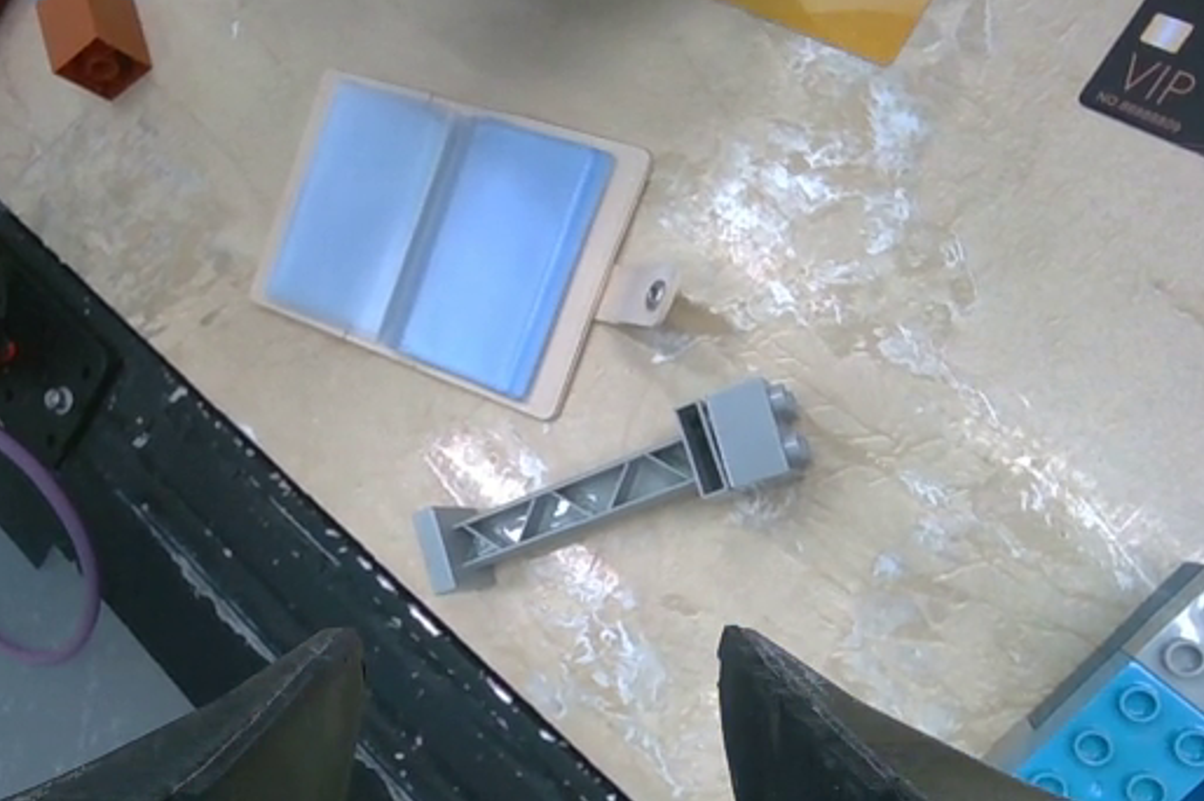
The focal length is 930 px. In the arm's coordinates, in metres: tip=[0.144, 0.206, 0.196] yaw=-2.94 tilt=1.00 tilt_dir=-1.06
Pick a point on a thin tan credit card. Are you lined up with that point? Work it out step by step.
Thin tan credit card: at (860, 8)
Where the gripper would land if it went straight down: (770, 619)
Error right in the image ≈ 0.034 m
Error up in the image ≈ 0.202 m
Image right, in the arm's axes = (cos(yaw), sin(yaw)) = (cos(-2.94), sin(-2.94)) = (-0.980, -0.200)
Image up, in the arm's axes = (-sin(yaw), cos(yaw)) = (0.200, -0.980)
Move = error right × image right + error up × image up = 0.034 × (-0.980, -0.200) + 0.202 × (0.200, -0.980) = (0.007, -0.205) m
New position = tip + move = (0.144, 0.206) + (0.007, -0.205) = (0.151, 0.001) m
Distance to move = √(0.007² + (-0.205)²) = 0.205 m
Lined up (within 0.02 m)? 0.205 ≥ 0.02, so no
